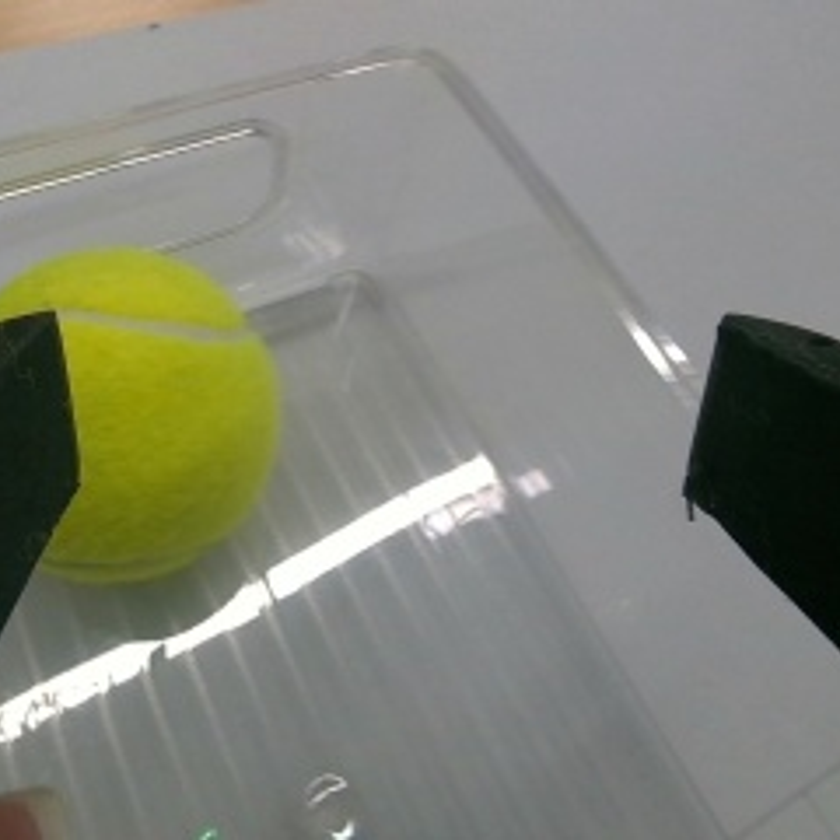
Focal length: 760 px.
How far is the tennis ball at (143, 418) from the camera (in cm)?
14.6
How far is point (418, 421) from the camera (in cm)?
20.4
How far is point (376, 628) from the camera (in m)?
0.177
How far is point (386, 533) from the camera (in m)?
0.189
